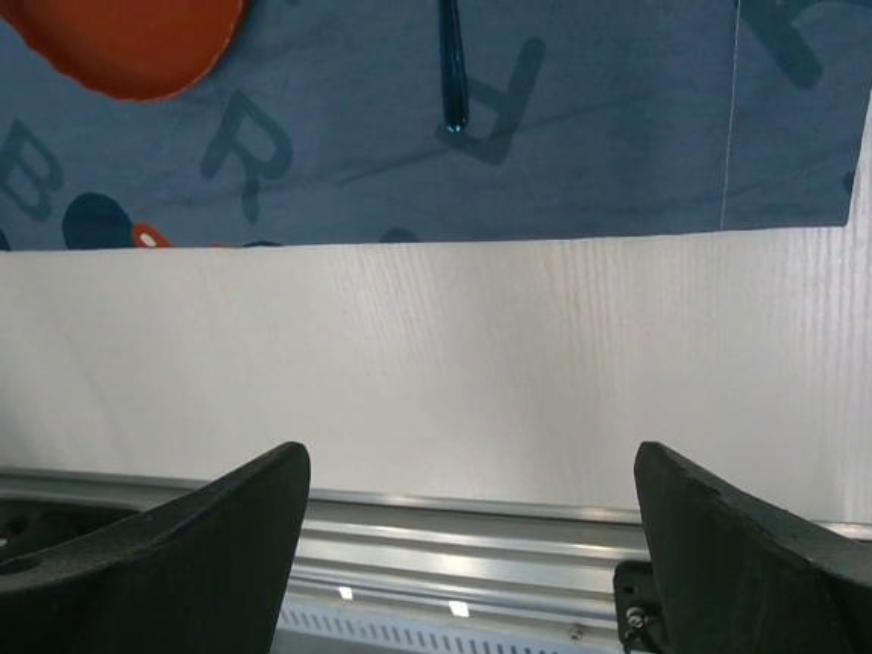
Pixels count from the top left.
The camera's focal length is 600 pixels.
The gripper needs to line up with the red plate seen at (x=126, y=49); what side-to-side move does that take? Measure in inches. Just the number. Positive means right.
-7.3

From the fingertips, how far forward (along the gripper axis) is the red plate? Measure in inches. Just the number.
9.8

